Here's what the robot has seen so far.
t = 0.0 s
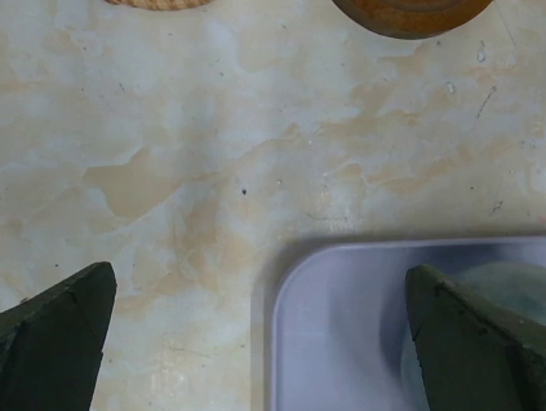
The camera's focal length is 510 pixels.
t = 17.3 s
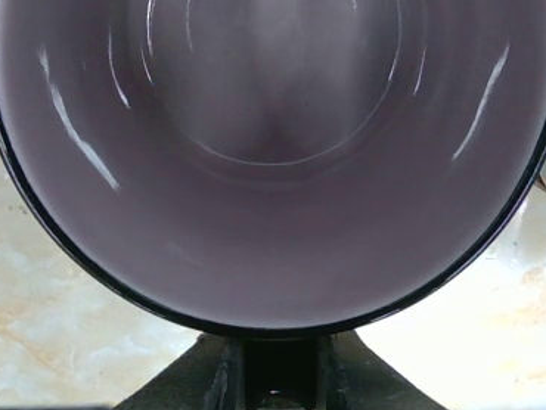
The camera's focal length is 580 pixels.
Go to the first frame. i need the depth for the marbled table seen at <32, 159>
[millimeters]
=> ~215 mm
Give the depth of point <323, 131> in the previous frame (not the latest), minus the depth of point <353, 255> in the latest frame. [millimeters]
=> 139 mm
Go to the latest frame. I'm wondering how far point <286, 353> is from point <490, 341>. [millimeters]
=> ~143 mm
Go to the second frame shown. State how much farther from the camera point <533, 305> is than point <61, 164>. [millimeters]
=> ~115 mm
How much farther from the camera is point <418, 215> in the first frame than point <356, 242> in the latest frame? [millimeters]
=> 152 mm
